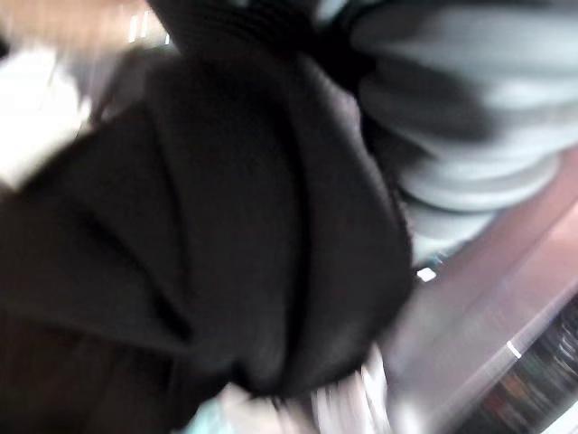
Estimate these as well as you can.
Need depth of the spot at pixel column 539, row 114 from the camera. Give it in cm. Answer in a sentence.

In this image, the depth of the spot at pixel column 539, row 114 is roughly 6.2cm.

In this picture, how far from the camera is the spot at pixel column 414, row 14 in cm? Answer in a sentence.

Measured from the camera, the spot at pixel column 414, row 14 is 4.8cm away.

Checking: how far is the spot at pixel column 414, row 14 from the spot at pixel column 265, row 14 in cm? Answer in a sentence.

The spot at pixel column 265, row 14 lies at a distance from the spot at pixel column 414, row 14 of about 3.1cm.

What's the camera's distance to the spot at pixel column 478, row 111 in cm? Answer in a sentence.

The spot at pixel column 478, row 111 appears at a camera distance of 6.4cm.

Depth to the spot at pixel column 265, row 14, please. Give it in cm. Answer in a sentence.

From the viewpoint of this photo, the spot at pixel column 265, row 14 is 6.1cm away.

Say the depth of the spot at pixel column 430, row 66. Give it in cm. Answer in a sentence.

Looking through the camera, the spot at pixel column 430, row 66 is about 6.0cm away.

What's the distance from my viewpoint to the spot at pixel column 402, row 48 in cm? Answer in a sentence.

Seen from the camera, the spot at pixel column 402, row 48 lies at a depth of 5.4cm.

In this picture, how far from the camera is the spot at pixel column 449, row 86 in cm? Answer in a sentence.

From where the picture was taken, the spot at pixel column 449, row 86 is about 6.2cm away.

